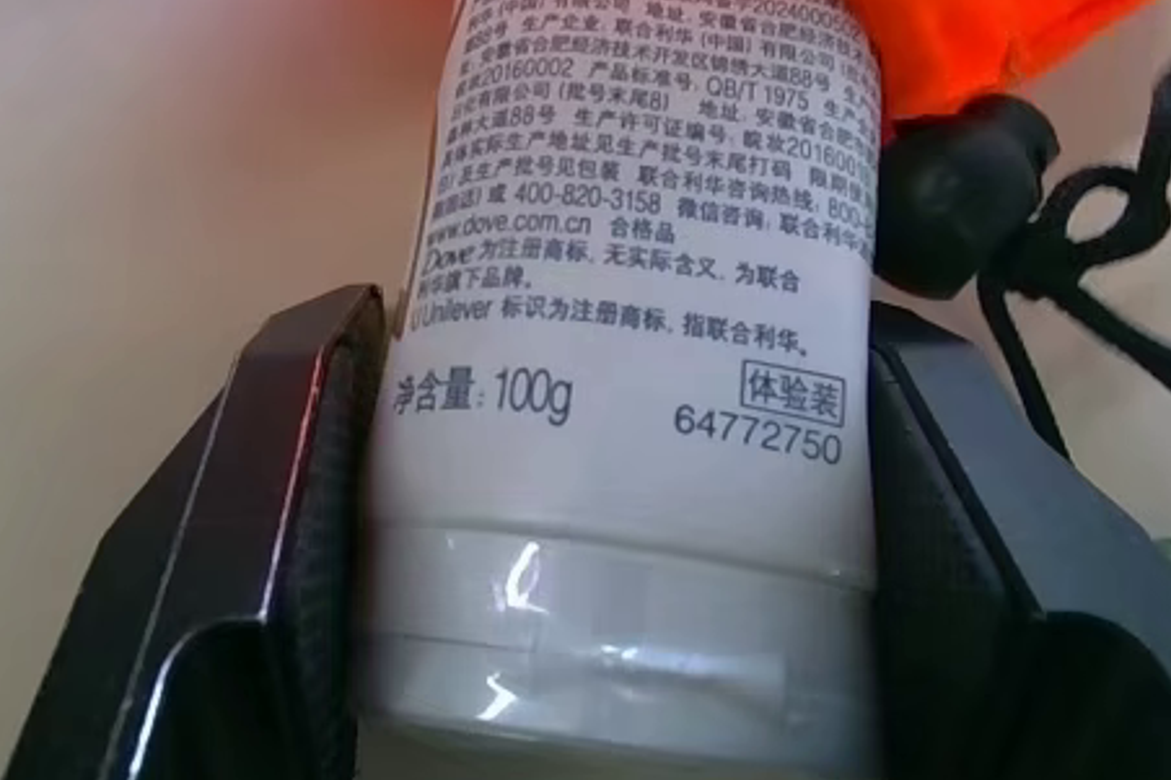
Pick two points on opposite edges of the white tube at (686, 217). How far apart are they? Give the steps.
Real size ≈ 3.6 cm
Edges: (425, 207), (868, 224)
Size in the image = √((868 − 425)² + (224 − 207)²) = 443 px
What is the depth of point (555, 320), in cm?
7.2
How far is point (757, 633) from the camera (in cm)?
6.6
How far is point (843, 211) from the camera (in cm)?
8.1
